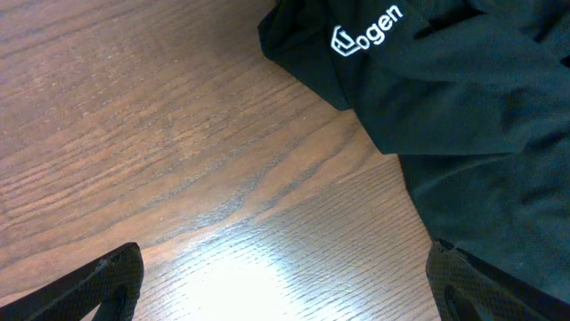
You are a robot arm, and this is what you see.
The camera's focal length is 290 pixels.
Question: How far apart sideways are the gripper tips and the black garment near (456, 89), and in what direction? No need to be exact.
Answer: right by 12 cm

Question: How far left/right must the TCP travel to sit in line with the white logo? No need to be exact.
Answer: right by 4 cm

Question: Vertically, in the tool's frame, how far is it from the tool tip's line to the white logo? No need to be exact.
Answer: up by 6 cm

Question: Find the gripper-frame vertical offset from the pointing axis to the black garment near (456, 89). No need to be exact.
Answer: up by 3 cm

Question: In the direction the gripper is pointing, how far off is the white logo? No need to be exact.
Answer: 14 cm

